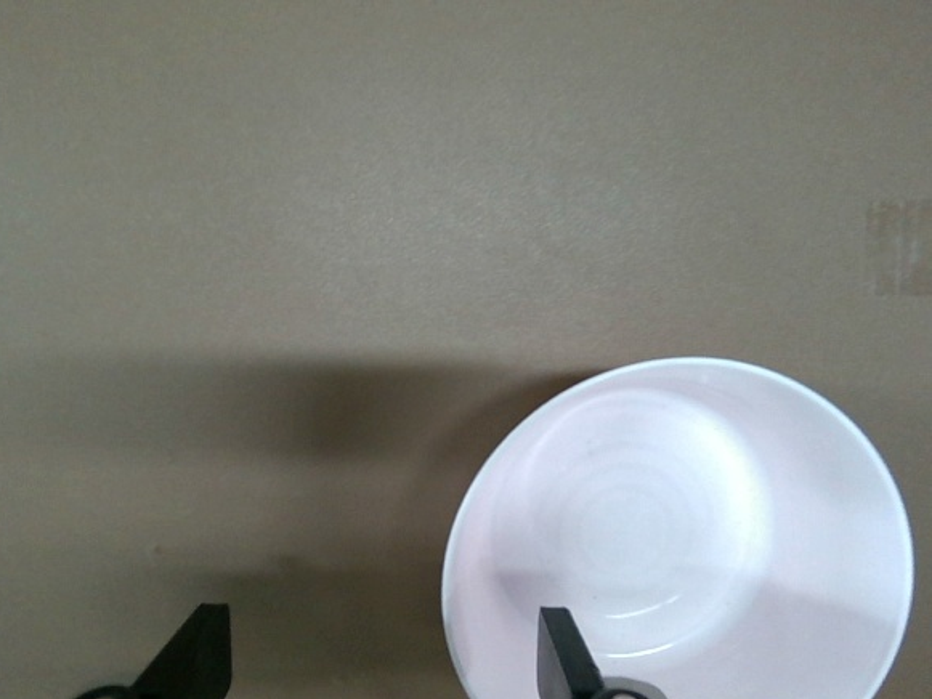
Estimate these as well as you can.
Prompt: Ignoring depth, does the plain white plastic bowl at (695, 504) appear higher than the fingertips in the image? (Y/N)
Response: Y

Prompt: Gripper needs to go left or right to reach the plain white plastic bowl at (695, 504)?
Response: right

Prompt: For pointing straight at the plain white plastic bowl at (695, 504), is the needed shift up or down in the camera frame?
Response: up

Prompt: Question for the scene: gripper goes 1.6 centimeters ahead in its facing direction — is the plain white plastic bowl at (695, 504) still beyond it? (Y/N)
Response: Y

